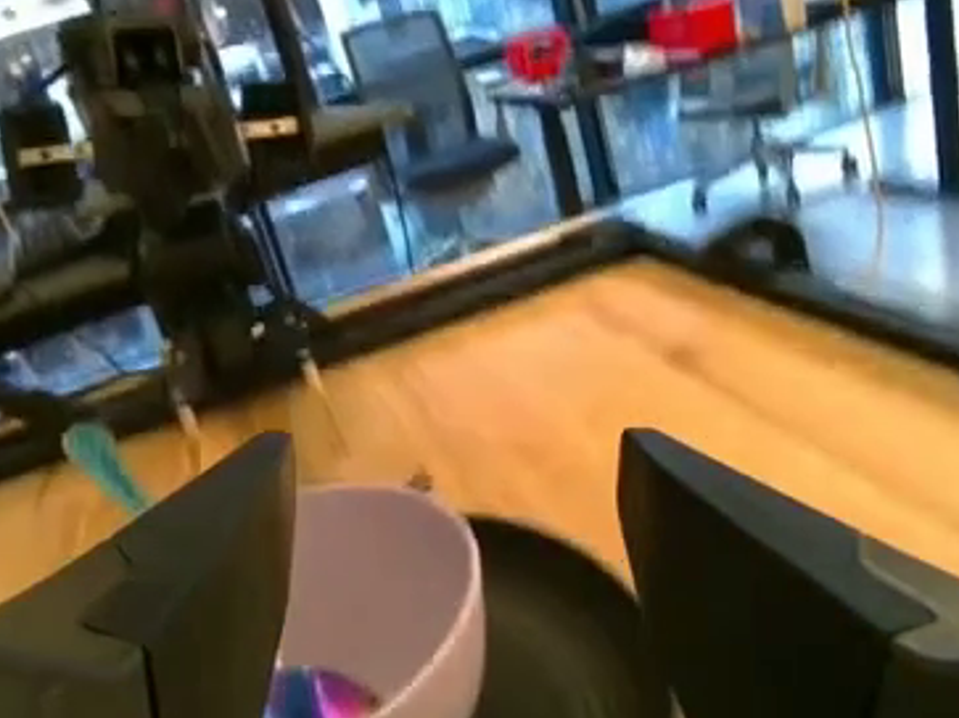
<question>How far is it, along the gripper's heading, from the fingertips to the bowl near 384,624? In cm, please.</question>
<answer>~17.9 cm</answer>
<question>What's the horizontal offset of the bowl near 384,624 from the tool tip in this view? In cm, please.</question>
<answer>1.2 cm to the left</answer>
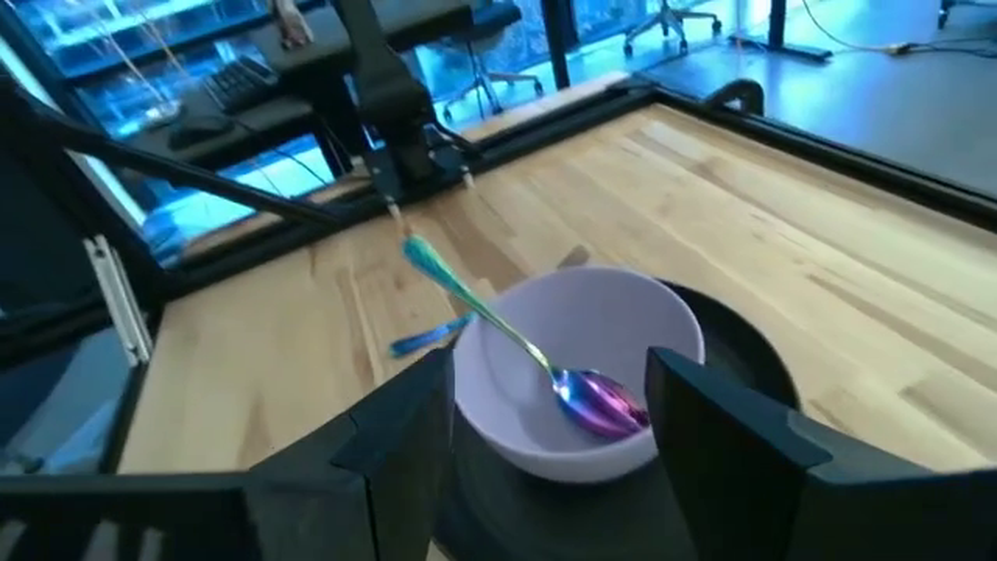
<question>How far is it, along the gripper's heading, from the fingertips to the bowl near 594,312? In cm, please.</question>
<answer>~23.8 cm</answer>
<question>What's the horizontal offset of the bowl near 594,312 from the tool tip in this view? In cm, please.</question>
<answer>5.0 cm to the right</answer>
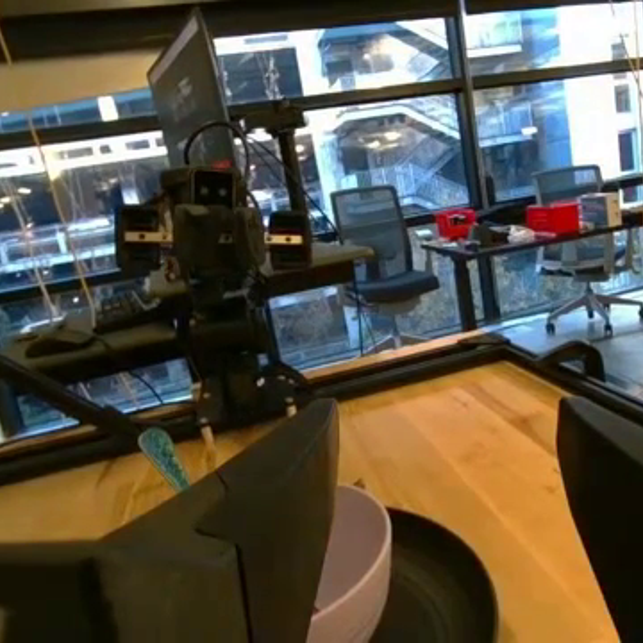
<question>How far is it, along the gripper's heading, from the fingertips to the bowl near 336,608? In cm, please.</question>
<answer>~11.3 cm</answer>
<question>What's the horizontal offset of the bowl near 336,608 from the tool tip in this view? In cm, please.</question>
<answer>4.1 cm to the left</answer>
